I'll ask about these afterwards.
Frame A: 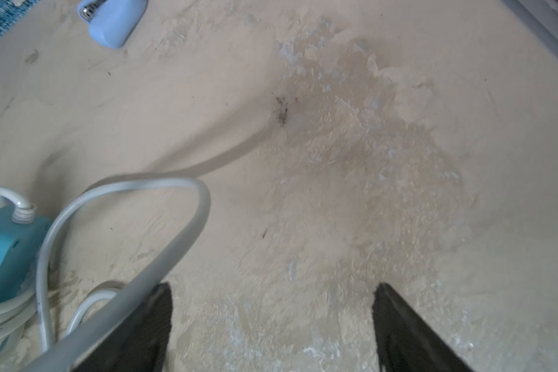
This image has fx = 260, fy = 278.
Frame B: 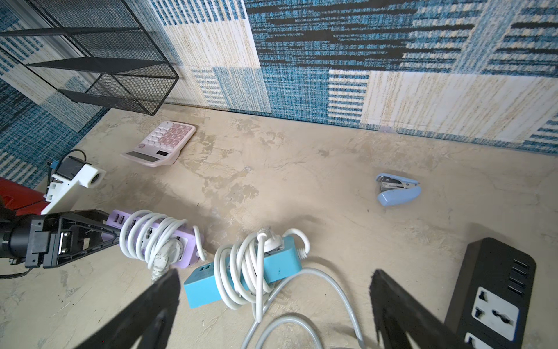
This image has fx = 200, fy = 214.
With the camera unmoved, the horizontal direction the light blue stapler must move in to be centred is left.
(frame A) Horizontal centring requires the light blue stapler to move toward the right.
